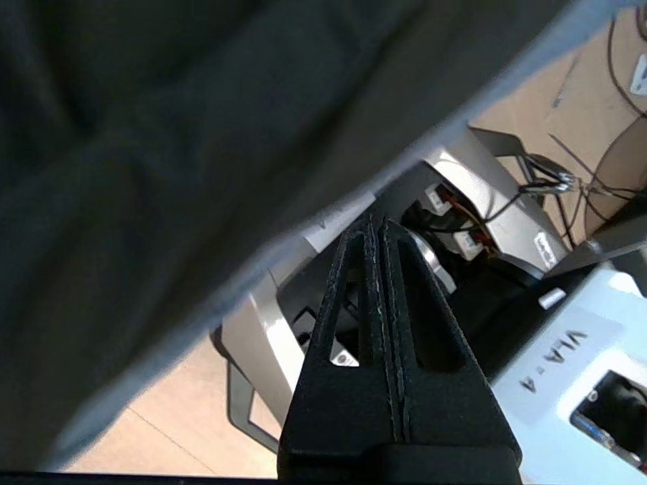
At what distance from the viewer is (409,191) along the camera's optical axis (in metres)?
0.581

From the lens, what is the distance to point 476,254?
72.5 centimetres

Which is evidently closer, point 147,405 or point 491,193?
point 491,193

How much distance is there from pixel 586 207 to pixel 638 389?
0.847m

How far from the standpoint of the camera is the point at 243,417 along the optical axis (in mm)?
603

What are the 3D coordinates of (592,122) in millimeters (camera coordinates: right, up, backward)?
(634, 283, -1013)

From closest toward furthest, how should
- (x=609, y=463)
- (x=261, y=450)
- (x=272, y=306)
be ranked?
(x=609, y=463) < (x=272, y=306) < (x=261, y=450)

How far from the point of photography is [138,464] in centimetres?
80.6

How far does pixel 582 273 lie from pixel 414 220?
0.381m

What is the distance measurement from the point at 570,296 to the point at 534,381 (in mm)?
80

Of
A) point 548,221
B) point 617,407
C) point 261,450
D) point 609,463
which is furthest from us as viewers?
point 261,450

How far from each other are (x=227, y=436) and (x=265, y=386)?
0.359m

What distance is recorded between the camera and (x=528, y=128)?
947mm

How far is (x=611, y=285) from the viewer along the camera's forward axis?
32.7 centimetres

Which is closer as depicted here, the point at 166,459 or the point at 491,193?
the point at 491,193

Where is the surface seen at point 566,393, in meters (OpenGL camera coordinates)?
(0.166, -0.103, -0.291)

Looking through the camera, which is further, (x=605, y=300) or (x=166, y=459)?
(x=166, y=459)

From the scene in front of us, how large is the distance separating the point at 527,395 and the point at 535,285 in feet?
0.354

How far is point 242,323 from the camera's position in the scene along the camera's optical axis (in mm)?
540

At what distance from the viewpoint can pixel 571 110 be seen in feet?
3.198

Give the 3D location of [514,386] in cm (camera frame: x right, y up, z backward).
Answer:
(14.3, -10.8, -32.1)

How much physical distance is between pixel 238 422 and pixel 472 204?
0.449 meters

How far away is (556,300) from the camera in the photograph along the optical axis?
1.129ft
